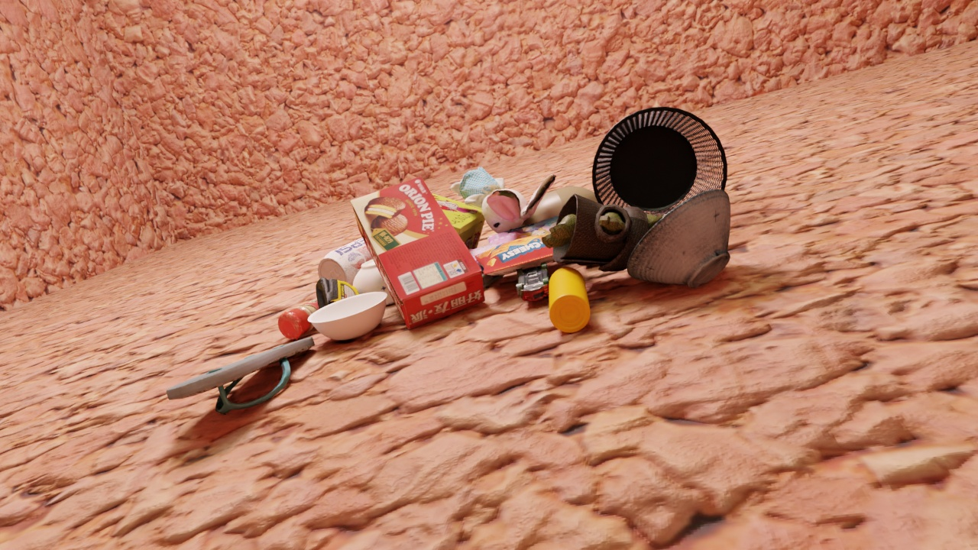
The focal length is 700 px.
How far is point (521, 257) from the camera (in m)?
1.02
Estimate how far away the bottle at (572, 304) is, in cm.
79.7
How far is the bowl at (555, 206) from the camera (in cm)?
120.7
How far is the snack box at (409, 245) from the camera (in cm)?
97.7
